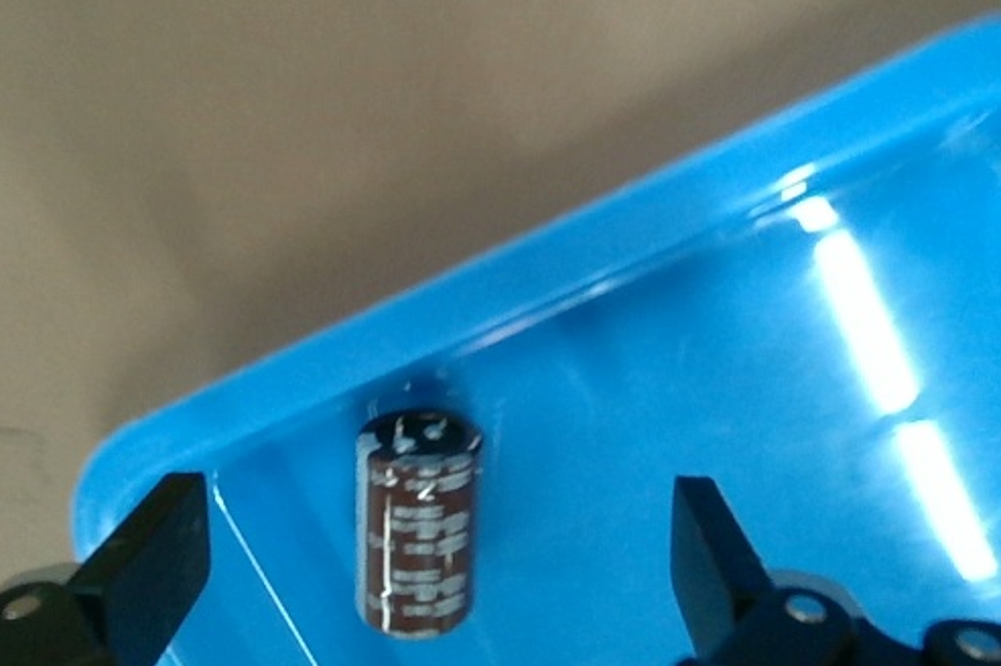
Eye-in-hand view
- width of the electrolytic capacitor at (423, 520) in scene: 2.8 cm
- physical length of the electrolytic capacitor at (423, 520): 5.5 cm
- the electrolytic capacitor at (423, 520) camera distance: 18.2 cm
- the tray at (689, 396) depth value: 19.0 cm
